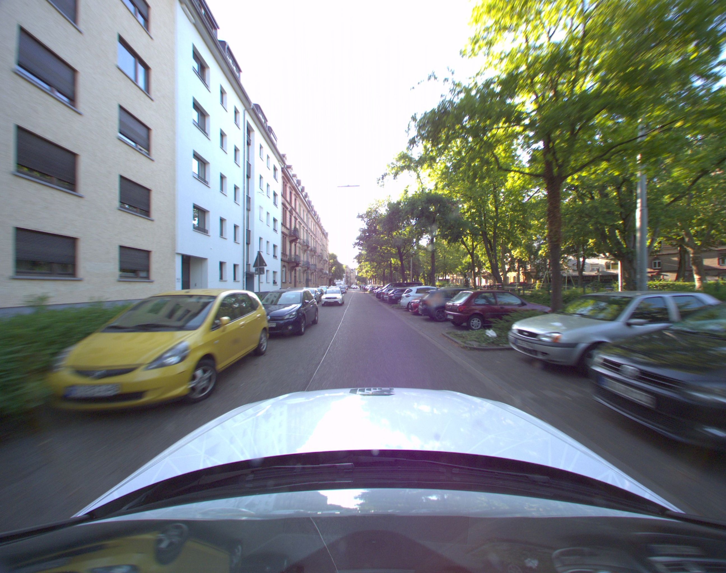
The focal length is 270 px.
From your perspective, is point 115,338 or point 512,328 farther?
point 512,328

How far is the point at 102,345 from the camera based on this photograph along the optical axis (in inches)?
136

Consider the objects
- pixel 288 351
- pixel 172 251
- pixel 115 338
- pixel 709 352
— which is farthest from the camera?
pixel 172 251

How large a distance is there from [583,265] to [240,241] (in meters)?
57.2

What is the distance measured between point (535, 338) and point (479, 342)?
1.90 metres

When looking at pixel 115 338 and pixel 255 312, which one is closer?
pixel 115 338

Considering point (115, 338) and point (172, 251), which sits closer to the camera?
point (115, 338)

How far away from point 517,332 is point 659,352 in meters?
2.80

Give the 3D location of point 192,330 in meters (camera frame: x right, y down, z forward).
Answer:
(-2.52, 0.65, 3.89)

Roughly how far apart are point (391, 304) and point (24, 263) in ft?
68.1

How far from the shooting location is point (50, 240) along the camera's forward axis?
8175mm

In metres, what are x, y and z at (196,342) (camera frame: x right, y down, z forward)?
(-2.35, 0.78, 3.72)

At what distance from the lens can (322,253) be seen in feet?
241

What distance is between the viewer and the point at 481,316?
9.03 meters

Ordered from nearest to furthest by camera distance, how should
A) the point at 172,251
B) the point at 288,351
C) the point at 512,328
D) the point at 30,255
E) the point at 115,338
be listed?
the point at 115,338 < the point at 512,328 < the point at 288,351 < the point at 30,255 < the point at 172,251

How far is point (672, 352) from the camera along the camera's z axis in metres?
2.62

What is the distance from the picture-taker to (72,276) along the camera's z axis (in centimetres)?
881

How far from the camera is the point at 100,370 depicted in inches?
121

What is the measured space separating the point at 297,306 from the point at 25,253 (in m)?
7.47

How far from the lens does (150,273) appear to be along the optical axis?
1222 cm

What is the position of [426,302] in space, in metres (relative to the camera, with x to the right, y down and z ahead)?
(2.60, 0.75, 12.05)

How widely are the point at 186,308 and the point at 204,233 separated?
13657 millimetres

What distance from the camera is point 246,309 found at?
19.2 feet
